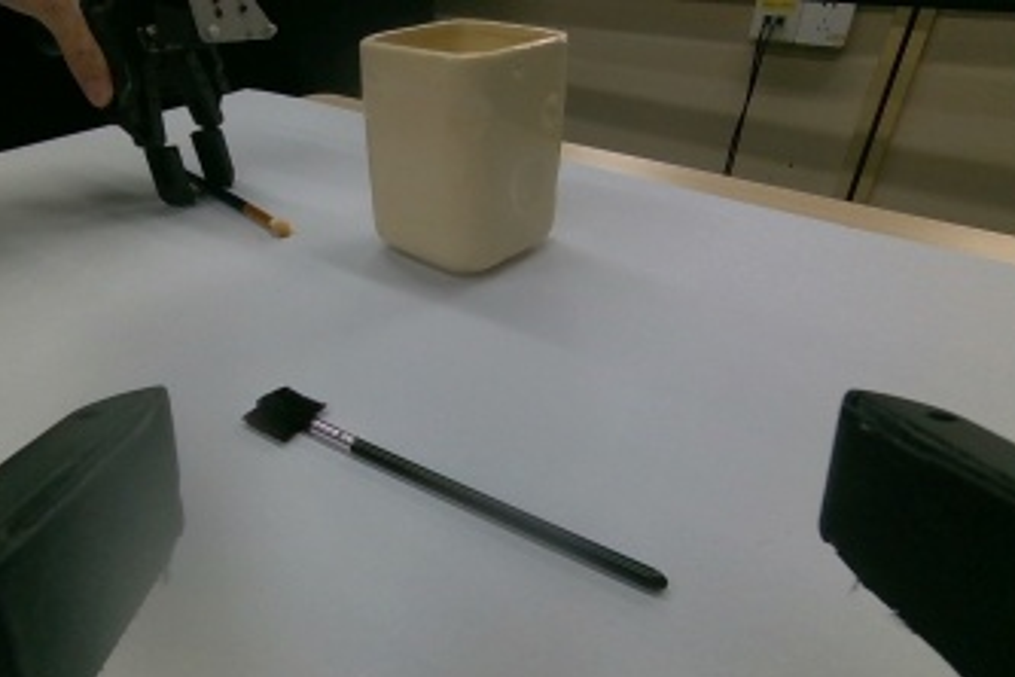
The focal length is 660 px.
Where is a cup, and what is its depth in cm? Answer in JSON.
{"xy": [464, 138], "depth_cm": 30.3}
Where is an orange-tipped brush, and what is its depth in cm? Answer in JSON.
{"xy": [251, 211], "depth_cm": 41.7}
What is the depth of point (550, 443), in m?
0.247
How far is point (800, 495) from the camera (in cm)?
22.3
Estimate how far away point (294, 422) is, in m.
0.256
